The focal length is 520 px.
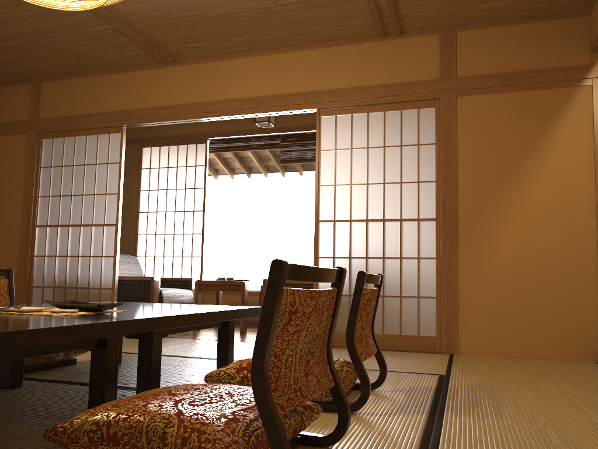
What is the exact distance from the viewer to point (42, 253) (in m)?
8.45

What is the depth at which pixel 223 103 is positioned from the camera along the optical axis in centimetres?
456

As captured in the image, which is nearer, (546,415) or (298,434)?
(298,434)

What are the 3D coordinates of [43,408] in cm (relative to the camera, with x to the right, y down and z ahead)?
(-97, 66, 196)

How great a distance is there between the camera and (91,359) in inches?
72.0

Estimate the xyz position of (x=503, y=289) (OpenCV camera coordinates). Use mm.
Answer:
(1475, 390, 3731)

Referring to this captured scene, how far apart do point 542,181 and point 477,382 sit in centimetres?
175

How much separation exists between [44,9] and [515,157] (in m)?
3.68

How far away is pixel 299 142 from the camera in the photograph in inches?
244

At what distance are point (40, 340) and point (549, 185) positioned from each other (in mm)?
3453

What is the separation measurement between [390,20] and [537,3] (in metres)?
1.03

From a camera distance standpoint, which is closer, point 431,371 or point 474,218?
point 431,371

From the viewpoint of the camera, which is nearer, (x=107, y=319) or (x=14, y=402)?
(x=107, y=319)

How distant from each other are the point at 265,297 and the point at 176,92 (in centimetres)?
398

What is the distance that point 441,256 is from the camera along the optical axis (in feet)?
12.7

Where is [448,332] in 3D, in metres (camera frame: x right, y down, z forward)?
(1.10, 0.72, 3.81)

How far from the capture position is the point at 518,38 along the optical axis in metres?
3.86

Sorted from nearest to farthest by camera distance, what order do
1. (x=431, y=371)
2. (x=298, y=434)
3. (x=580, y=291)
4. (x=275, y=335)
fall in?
1. (x=275, y=335)
2. (x=298, y=434)
3. (x=431, y=371)
4. (x=580, y=291)

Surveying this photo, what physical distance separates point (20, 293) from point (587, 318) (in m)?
4.92

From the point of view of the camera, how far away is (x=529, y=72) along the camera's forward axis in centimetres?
380

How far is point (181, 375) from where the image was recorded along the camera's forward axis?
107 inches

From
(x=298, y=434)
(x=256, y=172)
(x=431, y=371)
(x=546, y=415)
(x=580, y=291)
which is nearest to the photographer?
(x=298, y=434)

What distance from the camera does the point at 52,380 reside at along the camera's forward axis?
2.49 meters
